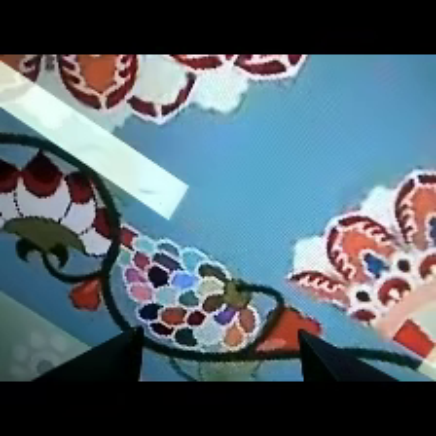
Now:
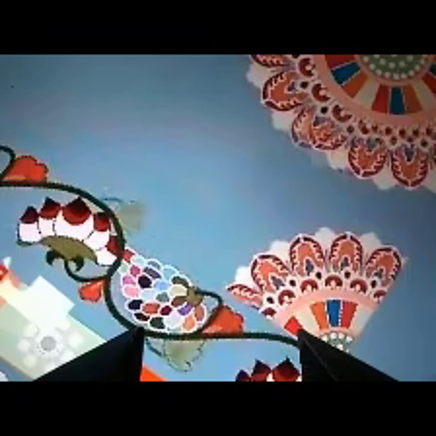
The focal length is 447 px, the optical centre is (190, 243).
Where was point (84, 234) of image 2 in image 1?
[59, 210]
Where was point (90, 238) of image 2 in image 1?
[69, 215]
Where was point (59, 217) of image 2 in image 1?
[19, 187]
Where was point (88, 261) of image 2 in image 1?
[73, 251]
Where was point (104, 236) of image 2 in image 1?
[87, 210]
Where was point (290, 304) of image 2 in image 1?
[402, 302]
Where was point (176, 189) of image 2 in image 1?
[188, 121]
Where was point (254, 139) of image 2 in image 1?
out of view
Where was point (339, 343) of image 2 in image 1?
out of view
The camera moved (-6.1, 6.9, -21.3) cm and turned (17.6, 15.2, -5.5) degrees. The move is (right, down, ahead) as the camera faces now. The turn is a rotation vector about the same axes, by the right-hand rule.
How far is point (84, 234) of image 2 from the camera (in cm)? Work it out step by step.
In image 1: (59, 210)
Lens distortion: small
Corrected for the turn = (59, 210) rotated by (-17.6, -15.2, 5.5) degrees = (-92, 334)
Shift in x = -92 - 84 = -176 px
Pixels from centre = -92 - 190 = -282 px
Depth = (focal length * move right - pixels from centre * move ahead) / shift = (447 * (-6.1) - (-282) * (-21.3)) / (-176) = (-2726.7 - 6006.6) / (-176) = -8733.3 / (-176) = 49.6 cm
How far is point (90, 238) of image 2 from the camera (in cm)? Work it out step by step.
In image 1: (69, 215)
Lens distortion: small
Corrected for the turn = (69, 215) rotated by (-17.6, -15.2, 5.5) degrees = (-81, 340)
Shift in x = -81 - 90 = -171 px
Pixels from centre = -81 - 190 = -271 px
Depth = (focal length * move right - pixels from centre * move ahead) / shift = (447 * (-6.1) - (-271) * (-21.3)) / (-171) = (-2726.7 - 5772.3) / (-171) = -8499 / (-171) = 49.7 cm
